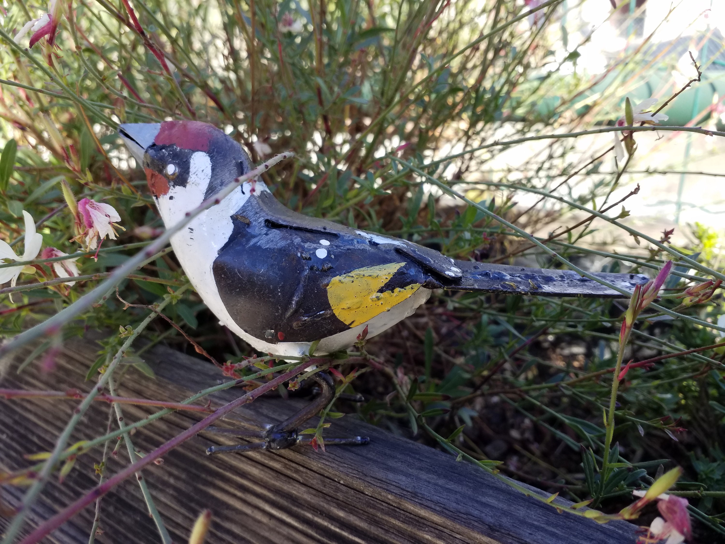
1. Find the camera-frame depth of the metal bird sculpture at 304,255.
Approx. 7.9 inches.
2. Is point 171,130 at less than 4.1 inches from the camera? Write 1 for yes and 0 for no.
0
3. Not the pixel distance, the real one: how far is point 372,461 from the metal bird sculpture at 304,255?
Approx. 3.4 inches.
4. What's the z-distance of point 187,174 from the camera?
Approx. 8.5 inches.
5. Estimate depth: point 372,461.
Approx. 8.6 inches.
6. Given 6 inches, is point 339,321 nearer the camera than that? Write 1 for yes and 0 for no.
0
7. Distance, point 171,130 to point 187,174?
Approx. 0.7 inches.
